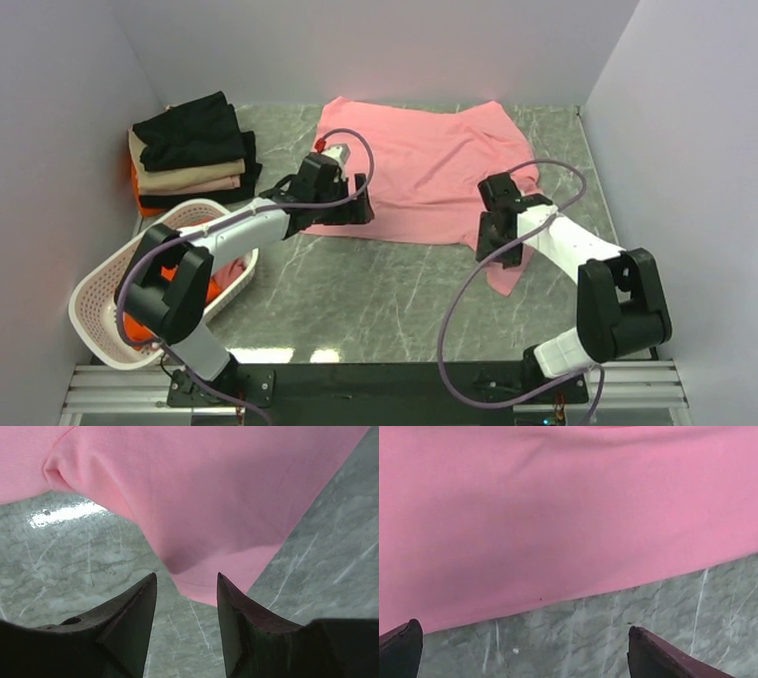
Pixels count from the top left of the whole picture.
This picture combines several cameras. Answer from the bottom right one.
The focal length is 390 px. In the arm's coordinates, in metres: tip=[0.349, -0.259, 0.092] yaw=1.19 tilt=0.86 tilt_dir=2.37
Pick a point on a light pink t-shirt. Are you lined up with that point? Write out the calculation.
Light pink t-shirt: pixel (520, 496)
Spot straight below the gripper: (473, 604)
Gap right in the image ≈ 0.027 m
Gap up in the image ≈ 0.061 m
Image right, in the arm's axes = (cos(yaw), sin(yaw)) = (cos(1.19), sin(1.19)) = (0.372, 0.928)
Image up, in the arm's axes = (-sin(yaw), cos(yaw)) = (-0.928, 0.372)
Move = gap right × image right + gap up × image up = 0.027 × (0.372, 0.928) + 0.061 × (-0.928, 0.372) = (-0.047, 0.048) m
Goal = tip + move = (0.349, -0.259) + (-0.047, 0.048) = (0.302, -0.211) m
Length of the move = √((-0.047)² + 0.048²) = 0.067 m
Lined up (within 0.02 m)? 0.067 ≥ 0.02, so no
